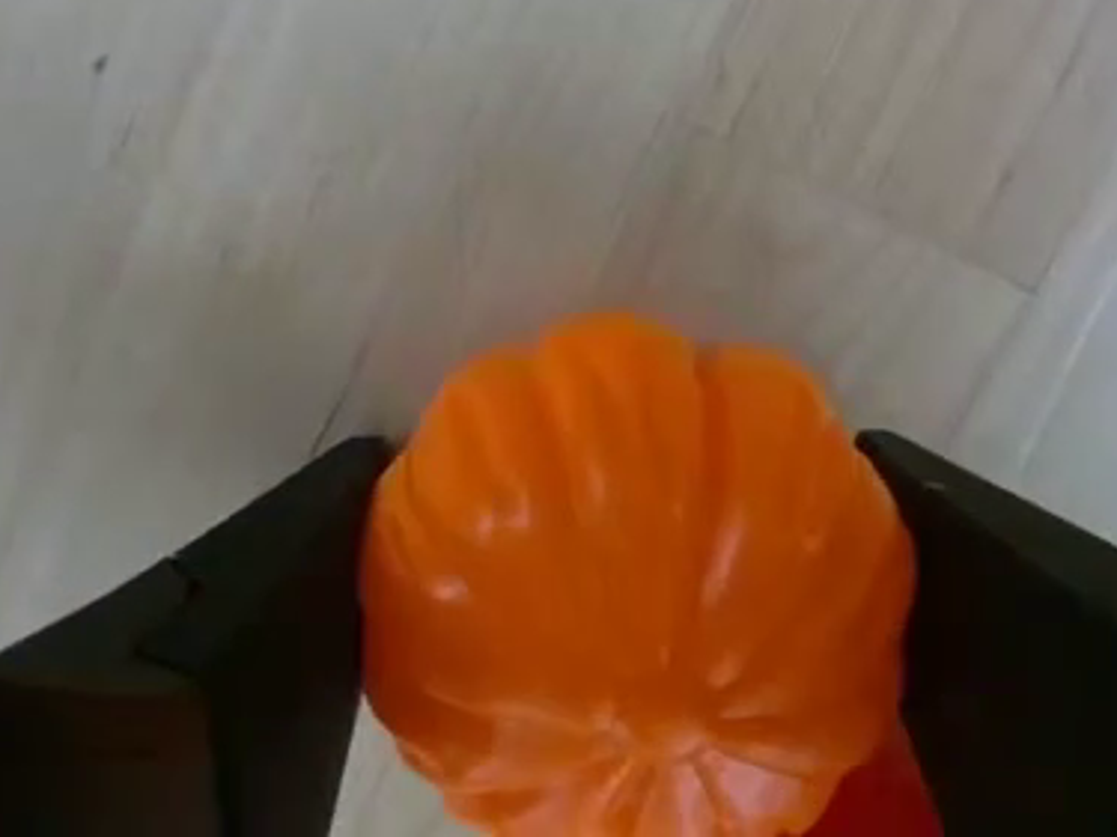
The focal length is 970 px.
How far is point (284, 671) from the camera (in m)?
0.070
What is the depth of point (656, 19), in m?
0.089
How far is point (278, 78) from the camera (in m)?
0.089
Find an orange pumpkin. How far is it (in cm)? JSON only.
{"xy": [641, 570], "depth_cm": 7.2}
